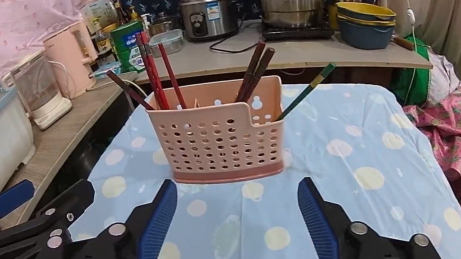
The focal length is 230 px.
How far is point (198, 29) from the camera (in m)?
0.903
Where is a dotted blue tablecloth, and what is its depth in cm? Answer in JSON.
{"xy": [366, 172], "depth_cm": 33.4}
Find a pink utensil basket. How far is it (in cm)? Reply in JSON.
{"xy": [219, 137], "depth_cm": 31.2}
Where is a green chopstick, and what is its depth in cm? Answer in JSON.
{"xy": [305, 91], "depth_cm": 26.4}
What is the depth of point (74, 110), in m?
0.576
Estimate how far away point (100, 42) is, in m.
0.894
